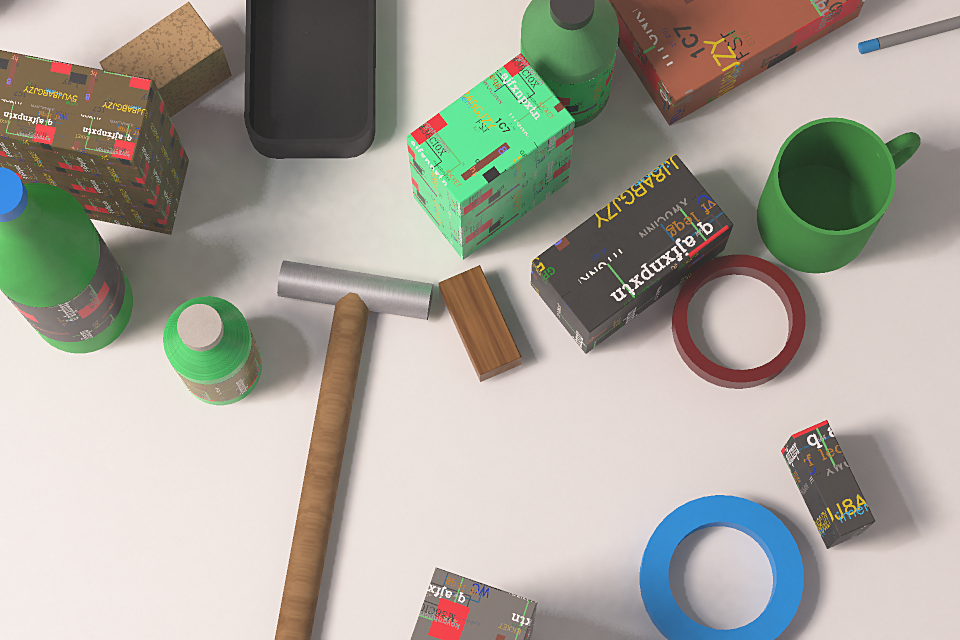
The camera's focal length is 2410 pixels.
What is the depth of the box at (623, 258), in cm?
171.4
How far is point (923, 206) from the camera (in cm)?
177.2
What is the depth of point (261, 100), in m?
1.790
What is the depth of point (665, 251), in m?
1.691
